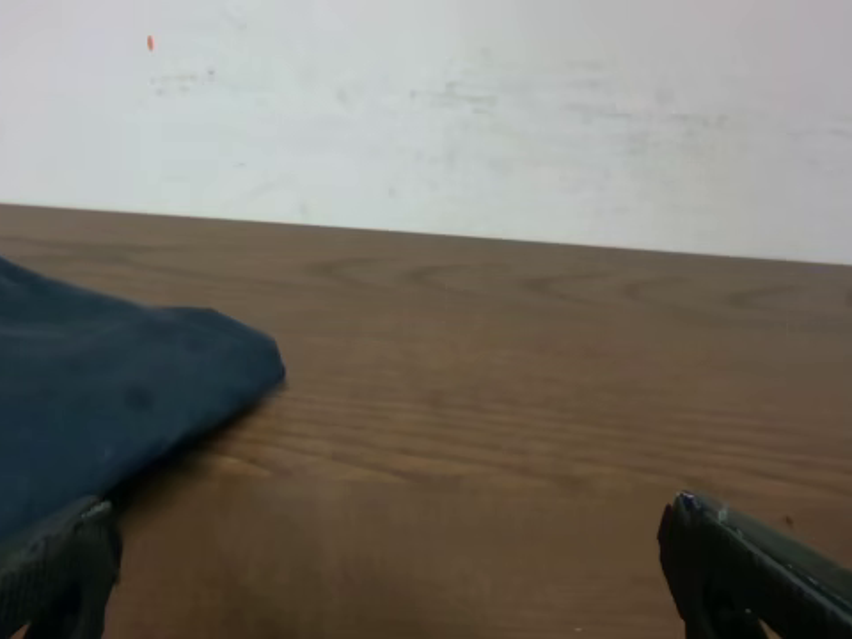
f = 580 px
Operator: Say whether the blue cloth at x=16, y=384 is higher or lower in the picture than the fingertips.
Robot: Higher.
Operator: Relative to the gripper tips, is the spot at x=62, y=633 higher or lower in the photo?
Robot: Lower.
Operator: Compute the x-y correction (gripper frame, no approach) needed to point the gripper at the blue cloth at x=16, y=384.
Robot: Left by 16.5 cm, down by 6.3 cm.
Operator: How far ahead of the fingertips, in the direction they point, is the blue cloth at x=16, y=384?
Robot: Around 14.2 cm.
